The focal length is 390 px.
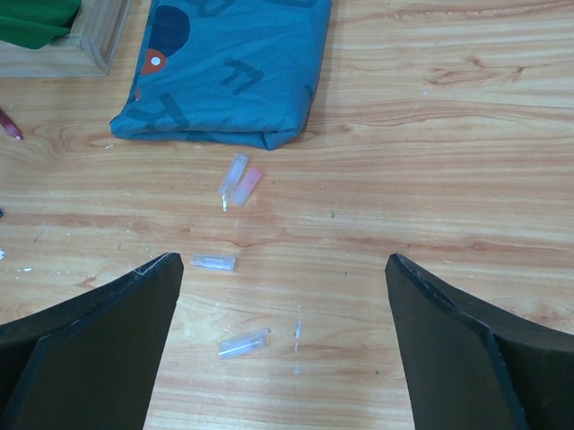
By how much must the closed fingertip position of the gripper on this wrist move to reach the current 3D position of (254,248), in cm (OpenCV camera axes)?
(-2.8, 1.2, 20.6)

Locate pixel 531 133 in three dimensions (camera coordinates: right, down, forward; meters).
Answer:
(0.216, -0.072, 0.331)

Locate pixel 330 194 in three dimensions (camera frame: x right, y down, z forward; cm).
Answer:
(4.0, -1.9, 35.5)

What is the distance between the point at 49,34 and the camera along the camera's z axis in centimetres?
39.9

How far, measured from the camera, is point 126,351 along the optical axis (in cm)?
10.4

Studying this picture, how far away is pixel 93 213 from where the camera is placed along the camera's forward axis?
407 mm

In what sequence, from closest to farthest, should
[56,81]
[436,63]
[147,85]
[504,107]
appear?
1. [504,107]
2. [436,63]
3. [147,85]
4. [56,81]

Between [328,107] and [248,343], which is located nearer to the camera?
[248,343]

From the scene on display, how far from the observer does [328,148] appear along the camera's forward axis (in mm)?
370

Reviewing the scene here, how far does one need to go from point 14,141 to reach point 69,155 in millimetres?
84

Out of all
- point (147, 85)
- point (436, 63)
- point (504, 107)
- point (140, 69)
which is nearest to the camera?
point (504, 107)

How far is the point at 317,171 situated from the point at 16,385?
1.040 feet

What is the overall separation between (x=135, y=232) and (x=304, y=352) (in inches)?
8.00

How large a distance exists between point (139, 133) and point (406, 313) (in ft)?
1.196

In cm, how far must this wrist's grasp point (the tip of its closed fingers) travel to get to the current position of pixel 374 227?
20.3

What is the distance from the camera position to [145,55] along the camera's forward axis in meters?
0.421

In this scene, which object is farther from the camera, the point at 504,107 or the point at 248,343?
the point at 504,107

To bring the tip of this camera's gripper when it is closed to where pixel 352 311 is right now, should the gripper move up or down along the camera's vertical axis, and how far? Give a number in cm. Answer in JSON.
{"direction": "down", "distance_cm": 6.1}

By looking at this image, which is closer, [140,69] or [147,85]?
[147,85]

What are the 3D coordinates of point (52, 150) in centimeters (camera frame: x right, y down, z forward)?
(-26.7, -7.4, 44.6)

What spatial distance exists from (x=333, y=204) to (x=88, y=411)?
0.284 m

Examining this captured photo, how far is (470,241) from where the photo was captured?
0.316 m

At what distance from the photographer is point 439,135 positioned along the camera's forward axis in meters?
0.349

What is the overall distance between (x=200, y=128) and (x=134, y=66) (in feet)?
0.557

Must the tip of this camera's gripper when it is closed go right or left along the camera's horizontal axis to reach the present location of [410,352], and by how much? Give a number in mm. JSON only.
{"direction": "right", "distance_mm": 39}

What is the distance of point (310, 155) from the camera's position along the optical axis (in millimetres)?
372

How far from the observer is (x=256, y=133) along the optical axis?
1.226ft
